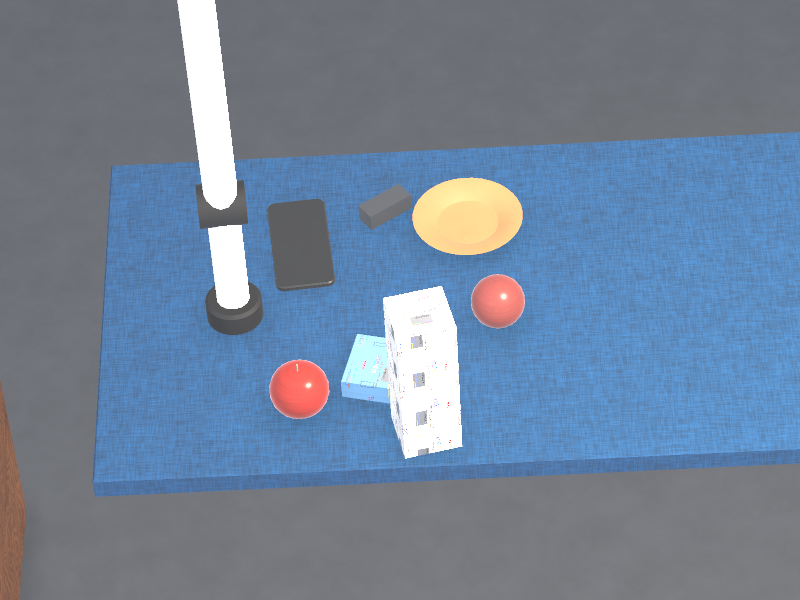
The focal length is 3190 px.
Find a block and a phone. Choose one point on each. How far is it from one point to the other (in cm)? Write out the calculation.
Block: at (385, 206), depth ≈ 406.9 cm
Phone: at (300, 245), depth ≈ 404.9 cm
Offset across the image ≈ 11.9 cm
Depth offset = 406.9 − 404.9 = 2.0 cm
Total distance = √(offset across the image² + depth offset²) = √(11.9² + 2.0²) = 12.1 cm
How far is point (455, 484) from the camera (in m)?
4.686
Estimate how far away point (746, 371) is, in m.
3.874
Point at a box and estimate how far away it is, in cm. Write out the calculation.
Position in the image: (367, 370)
Opposite edges: (347, 365), (387, 370)
Size in pixels = √((387 − 347)² + (370 − 365)²) = 40 px
Physical size ≈ 4.9 cm
Depth = focal length × physical size / size in pixels = 3190 × 4.9 / 40 = 390.8 cm
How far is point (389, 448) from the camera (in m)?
3.814
